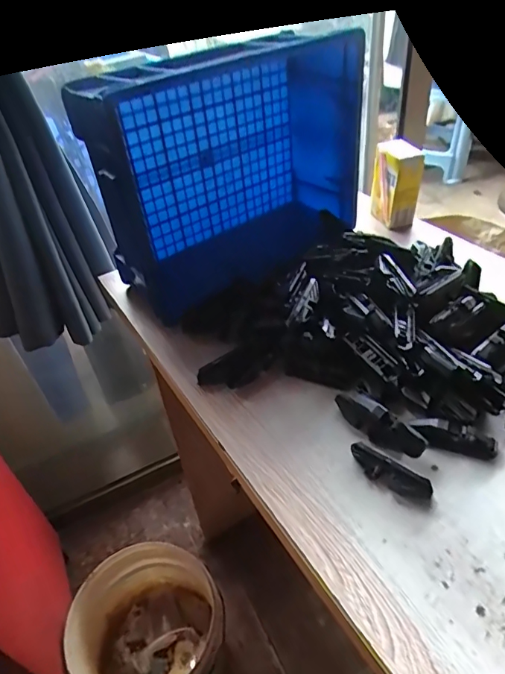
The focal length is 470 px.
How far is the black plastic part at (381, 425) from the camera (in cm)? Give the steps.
Edge pixels: (337, 394), (420, 456)
Physical size: about 9.3 cm
Apparent size = sqrt((420 - 337)^2 + (456 - 394)^2) = 104 px
Depth = focal length * physical size / apparent size = 470 * 9.3 / 104 = 42.0 cm
